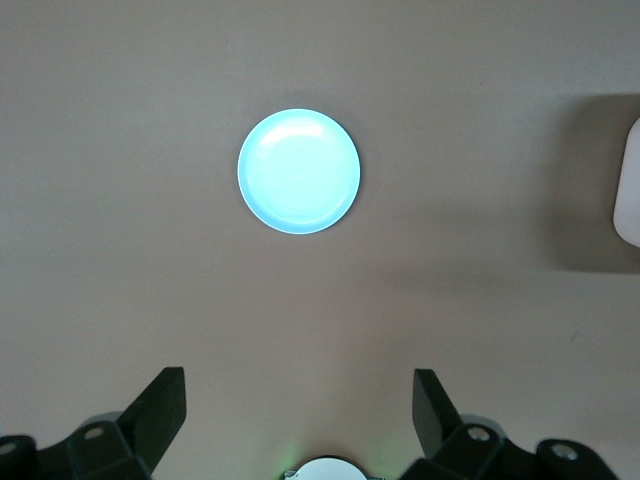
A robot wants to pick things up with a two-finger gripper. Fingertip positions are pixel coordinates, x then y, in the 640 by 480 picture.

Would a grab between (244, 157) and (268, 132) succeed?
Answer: No

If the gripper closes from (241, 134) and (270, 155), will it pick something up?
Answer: Yes

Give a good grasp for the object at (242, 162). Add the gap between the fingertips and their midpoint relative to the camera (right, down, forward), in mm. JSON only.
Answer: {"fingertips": [[279, 106], [288, 135]], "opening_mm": 43, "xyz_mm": [-58, -184, 576]}

